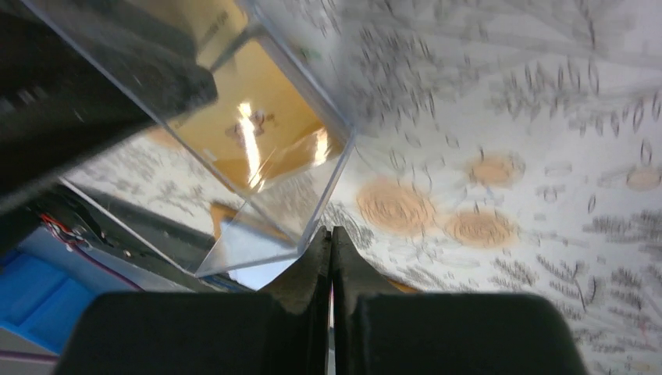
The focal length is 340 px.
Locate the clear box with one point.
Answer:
[300, 207]

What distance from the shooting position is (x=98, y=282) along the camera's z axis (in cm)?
59.7

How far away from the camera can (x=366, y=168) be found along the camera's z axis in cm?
16.1

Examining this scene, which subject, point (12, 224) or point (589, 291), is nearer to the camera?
point (589, 291)

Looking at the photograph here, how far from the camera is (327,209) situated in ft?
0.643

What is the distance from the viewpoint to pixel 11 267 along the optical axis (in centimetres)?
62.5

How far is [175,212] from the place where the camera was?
27.6 cm

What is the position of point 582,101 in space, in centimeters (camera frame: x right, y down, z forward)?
(7.9, -2.9, 10.6)

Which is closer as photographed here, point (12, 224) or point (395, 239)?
point (395, 239)

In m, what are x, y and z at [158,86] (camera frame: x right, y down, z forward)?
(-0.056, -0.033, 0.106)

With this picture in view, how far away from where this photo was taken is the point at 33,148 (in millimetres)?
95

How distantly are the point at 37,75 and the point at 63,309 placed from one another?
738mm

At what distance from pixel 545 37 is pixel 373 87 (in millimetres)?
57

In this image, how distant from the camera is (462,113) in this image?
0.124 m

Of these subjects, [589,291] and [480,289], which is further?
[480,289]

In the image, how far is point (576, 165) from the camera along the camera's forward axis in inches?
4.78

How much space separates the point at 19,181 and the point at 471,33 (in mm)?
137
